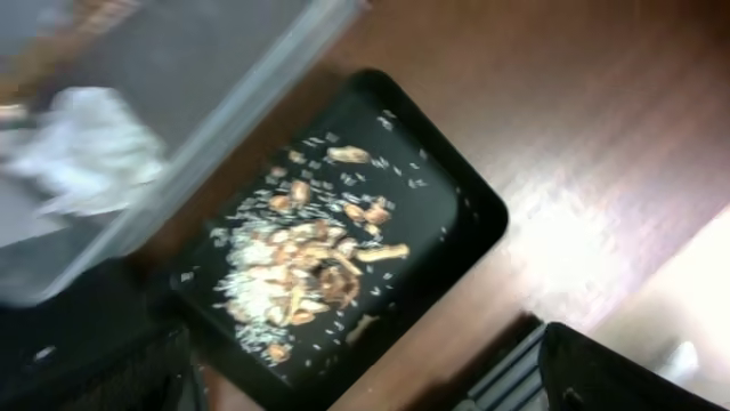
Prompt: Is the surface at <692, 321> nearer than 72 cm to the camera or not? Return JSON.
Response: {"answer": false}

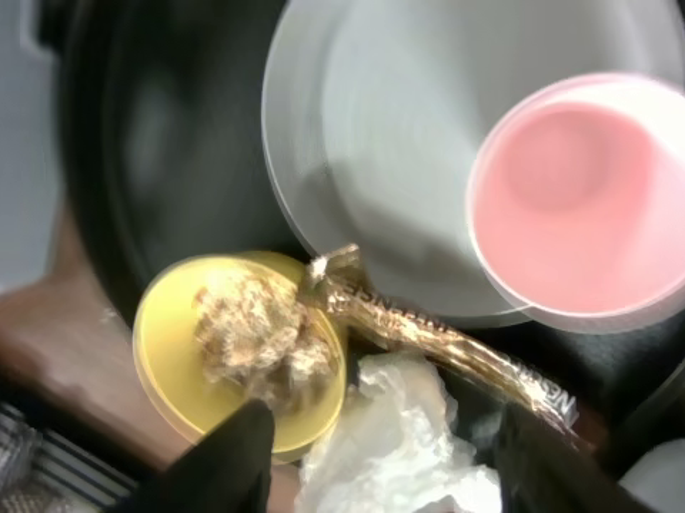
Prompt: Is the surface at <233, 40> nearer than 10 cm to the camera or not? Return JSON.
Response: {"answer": false}

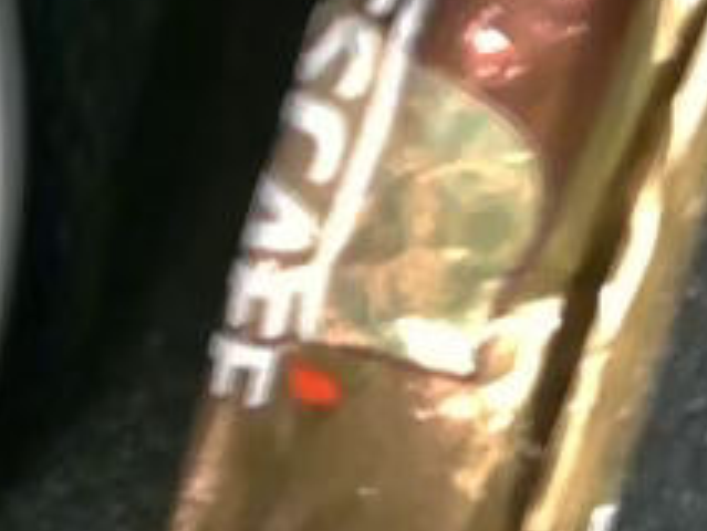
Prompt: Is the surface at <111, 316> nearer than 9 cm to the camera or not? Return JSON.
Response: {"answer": false}

